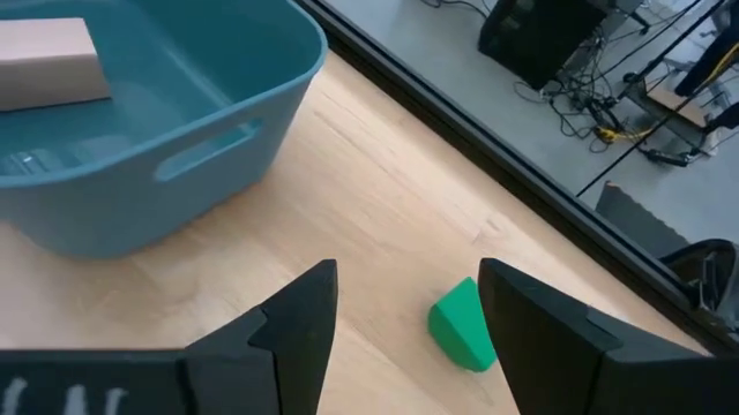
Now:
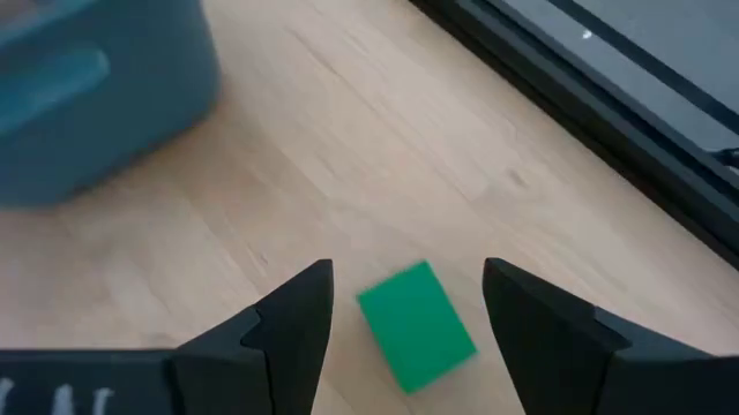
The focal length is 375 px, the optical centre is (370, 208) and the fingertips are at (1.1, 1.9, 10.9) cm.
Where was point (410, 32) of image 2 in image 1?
[401, 121]
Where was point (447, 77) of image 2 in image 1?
[434, 156]
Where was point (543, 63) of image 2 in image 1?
[498, 150]
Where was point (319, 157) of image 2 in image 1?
[360, 209]
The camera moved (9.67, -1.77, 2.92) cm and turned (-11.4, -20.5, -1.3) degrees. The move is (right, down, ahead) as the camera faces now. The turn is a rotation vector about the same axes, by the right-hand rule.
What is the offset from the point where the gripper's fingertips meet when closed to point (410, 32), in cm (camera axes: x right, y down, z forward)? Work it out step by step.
Match in image 1: (401, 121)
Lens distortion: small
With the camera's turn undone = (401, 121) rotated by (11.4, 20.5, 1.3) degrees = (559, 25)
Parallax in x = 559 - 410 = 149 px
Pixels from centre = 559 - 370 = 189 px
Depth = (focal length * move right - pixels from centre * move ahead) / parallax = (375 * 9.67 - 189 * 2.92) / 149 = (3626.25 - 551.88) / 149 = 3074.37 / 149 = 20.6 cm
Right of the camera = (x - centre x) * depth / focal length = (410 - 370) * 20.6 / 375 = 2.2 cm
Down from the camera = (y - centre y) * depth / focal length = (32 - 208) * 20.6 / 375 = -9.7 cm
From the fingertips = (right, down, depth) - fingertips = (2.2, -9.7, 20.6) - (1.1, 1.9, 10.9) = (1.1, -11.6, 9.7) cm
Between the fingers? no
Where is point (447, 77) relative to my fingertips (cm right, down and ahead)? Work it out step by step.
Match in image 1: (434, 156)
Lens distortion: small
With the camera's turn undone = (434, 156) rotated by (11.4, 20.5, 1.3) degrees = (599, 66)
Parallax in x = 599 - 447 = 152 px
Pixels from centre = 599 - 370 = 229 px
Depth = (focal length * move right - pixels from centre * move ahead) / parallax = (375 * 9.67 - 229 * 2.92) / 152 = (3626.25 - 668.68) / 152 = 2957.57 / 152 = 19.5 cm
Right of the camera = (x - centre x) * depth / focal length = (447 - 370) * 19.5 / 375 = 4.0 cm
Down from the camera = (y - centre y) * depth / focal length = (77 - 208) * 19.5 / 375 = -6.8 cm
From the fingertips = (right, down, depth) - fingertips = (4.0, -6.8, 19.5) - (1.1, 1.9, 10.9) = (2.9, -8.7, 8.6) cm
Between the fingers? no
